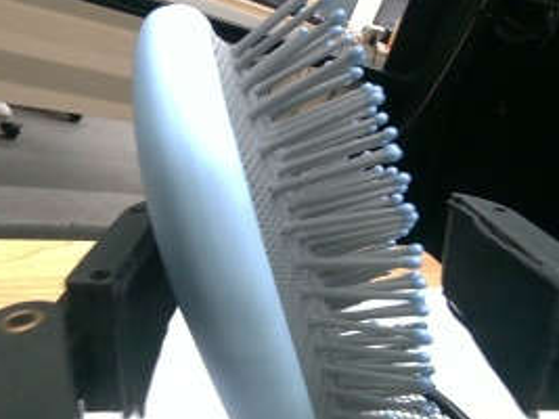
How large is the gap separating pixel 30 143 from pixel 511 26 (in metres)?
1.614

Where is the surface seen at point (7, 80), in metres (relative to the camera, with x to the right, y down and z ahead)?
(-0.686, -0.325, 1.114)

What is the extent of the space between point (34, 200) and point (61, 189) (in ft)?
0.368

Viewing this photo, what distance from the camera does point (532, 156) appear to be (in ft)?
4.031

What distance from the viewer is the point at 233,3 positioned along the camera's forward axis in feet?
4.060

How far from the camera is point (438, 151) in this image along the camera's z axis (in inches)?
53.86

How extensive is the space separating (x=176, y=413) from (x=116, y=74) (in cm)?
116.3

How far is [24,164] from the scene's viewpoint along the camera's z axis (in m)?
1.504

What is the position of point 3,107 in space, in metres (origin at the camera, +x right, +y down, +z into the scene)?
(-0.972, -0.357, 1.555)

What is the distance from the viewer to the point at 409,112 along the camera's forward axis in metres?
1.294

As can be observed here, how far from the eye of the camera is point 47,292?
29.7 centimetres

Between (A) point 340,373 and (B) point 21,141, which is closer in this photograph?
(A) point 340,373

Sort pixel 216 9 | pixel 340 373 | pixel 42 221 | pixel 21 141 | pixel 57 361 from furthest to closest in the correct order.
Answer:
pixel 21 141 → pixel 42 221 → pixel 216 9 → pixel 340 373 → pixel 57 361

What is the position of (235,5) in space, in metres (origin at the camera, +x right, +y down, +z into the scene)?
(-0.122, -0.564, 1.238)

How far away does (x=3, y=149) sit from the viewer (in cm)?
152.8

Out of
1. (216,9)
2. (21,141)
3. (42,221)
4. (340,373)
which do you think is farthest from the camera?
(21,141)

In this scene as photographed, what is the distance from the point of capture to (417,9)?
119.6 cm

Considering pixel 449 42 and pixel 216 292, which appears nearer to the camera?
pixel 216 292

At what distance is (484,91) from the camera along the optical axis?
1311 mm

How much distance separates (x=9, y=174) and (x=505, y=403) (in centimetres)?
151.6

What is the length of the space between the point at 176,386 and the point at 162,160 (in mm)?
219

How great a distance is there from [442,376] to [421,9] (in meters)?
1.102

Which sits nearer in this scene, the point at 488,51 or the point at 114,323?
the point at 114,323
